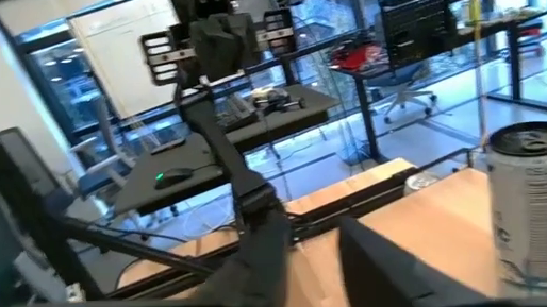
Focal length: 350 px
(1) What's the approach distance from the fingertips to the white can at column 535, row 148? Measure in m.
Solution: That'd be 0.128 m.
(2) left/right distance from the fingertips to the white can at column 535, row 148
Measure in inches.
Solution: That's 6.2 in to the right.
